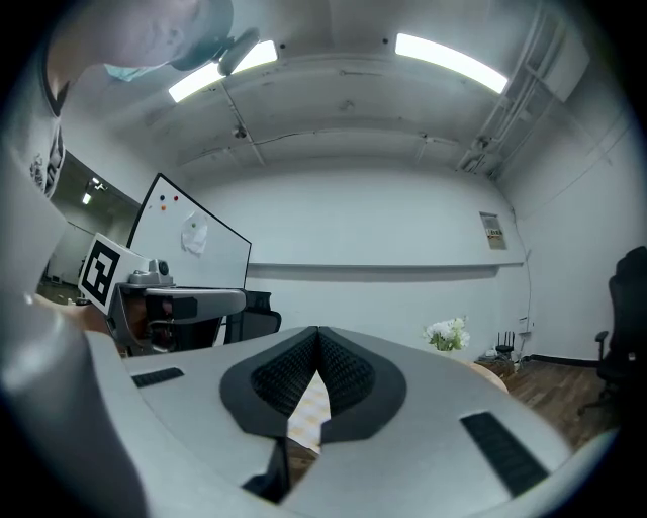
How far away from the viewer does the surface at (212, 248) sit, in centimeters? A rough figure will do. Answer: 109
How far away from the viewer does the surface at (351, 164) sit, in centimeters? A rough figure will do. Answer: 191
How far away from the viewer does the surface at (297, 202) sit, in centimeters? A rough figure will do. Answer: 182
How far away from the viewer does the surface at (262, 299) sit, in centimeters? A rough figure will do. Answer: 119
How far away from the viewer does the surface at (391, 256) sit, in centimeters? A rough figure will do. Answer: 150
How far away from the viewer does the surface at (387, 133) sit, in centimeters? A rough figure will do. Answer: 146
